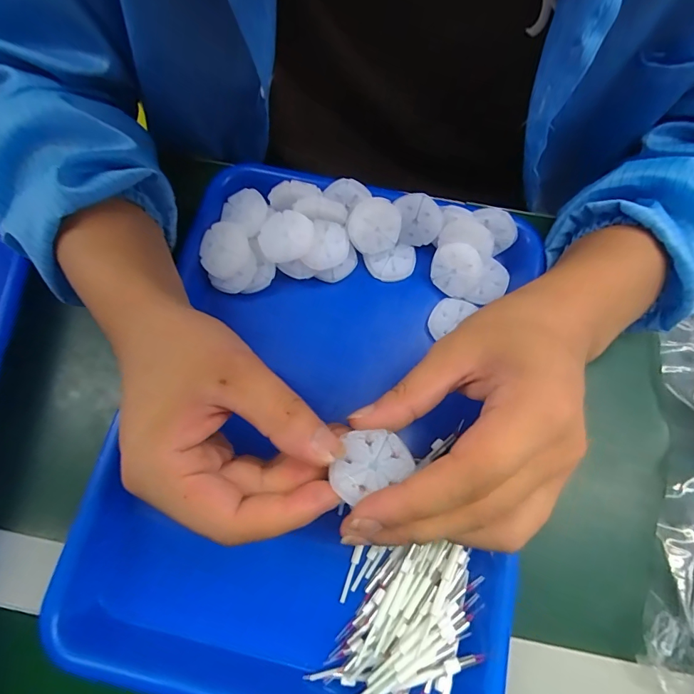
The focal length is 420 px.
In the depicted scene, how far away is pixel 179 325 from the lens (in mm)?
201

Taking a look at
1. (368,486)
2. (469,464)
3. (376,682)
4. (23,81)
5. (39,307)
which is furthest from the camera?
(39,307)

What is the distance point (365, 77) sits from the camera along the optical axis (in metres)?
0.297

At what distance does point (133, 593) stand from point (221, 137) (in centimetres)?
31.8

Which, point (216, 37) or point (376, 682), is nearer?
point (376, 682)

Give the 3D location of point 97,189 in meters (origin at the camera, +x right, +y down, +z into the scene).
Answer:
(-0.140, -0.088, 0.234)

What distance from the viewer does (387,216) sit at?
0.948ft

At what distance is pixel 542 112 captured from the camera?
0.833 ft

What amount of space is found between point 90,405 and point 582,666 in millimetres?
352

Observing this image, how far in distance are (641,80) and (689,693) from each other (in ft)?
1.151

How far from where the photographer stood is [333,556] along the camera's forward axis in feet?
0.845

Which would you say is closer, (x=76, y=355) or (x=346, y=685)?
(x=346, y=685)

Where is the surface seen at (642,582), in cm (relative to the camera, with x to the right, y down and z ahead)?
(18.2, 14.5, 25.7)

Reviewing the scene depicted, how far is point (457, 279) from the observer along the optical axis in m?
0.296

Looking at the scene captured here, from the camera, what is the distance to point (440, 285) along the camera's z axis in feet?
1.000

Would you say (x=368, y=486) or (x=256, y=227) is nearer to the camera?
(x=368, y=486)

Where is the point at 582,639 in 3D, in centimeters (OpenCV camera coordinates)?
(14.6, 18.1, 25.8)

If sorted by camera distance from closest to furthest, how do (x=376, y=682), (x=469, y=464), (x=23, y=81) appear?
(x=469, y=464) → (x=376, y=682) → (x=23, y=81)

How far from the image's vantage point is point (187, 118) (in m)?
0.307

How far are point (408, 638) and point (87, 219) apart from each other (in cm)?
29.0

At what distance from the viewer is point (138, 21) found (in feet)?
0.781

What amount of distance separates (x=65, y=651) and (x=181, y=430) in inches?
5.85

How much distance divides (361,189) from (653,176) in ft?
0.584
